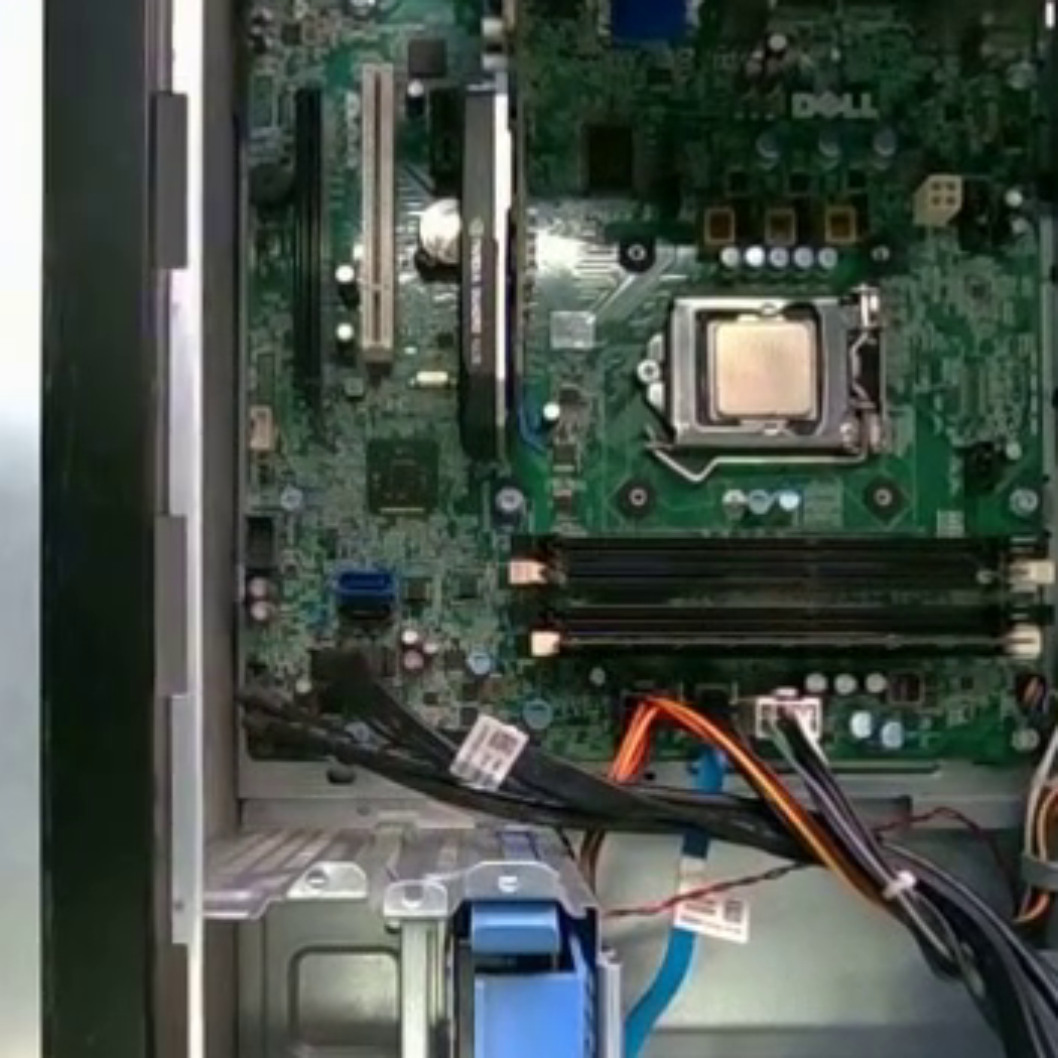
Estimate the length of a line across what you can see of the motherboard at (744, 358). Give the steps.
True span ≈ 24.4 cm
Edges: (246, 358), (1044, 358)
Span in the image = 1044 - 246 = 798 px
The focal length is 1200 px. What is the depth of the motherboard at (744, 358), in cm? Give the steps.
Depth = focal length * true span / span in the image = 1200 * 24.4 / 798 = 36.7 cm
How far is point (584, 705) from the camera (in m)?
0.362
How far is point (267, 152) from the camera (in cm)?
36.4
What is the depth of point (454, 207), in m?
0.358
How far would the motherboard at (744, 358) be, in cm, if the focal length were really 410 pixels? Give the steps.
Depth = focal length * true span / span in the image = 410 * 24.4 / 798 = 12.5 cm
